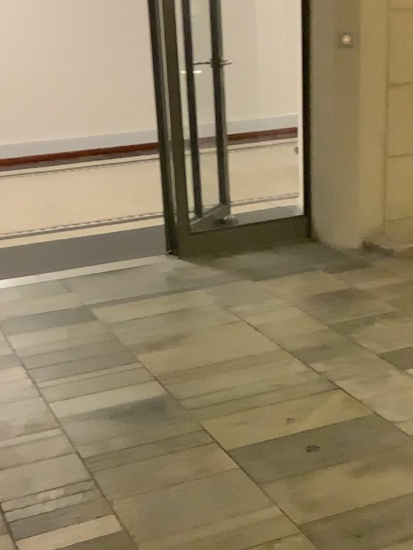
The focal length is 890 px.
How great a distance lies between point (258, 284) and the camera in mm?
4700

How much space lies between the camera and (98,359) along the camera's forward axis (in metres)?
3.80

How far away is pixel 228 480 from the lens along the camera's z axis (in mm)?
2796

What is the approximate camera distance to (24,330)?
4.18 meters

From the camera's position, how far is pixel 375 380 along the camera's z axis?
11.3 feet

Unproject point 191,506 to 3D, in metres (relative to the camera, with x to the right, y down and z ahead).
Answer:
(-0.05, 0.70, 2.66)

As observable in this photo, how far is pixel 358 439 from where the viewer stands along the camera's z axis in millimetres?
3016

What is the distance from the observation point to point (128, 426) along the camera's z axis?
3.19 metres

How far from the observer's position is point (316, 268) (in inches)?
194

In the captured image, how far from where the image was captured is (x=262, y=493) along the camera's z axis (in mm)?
2713
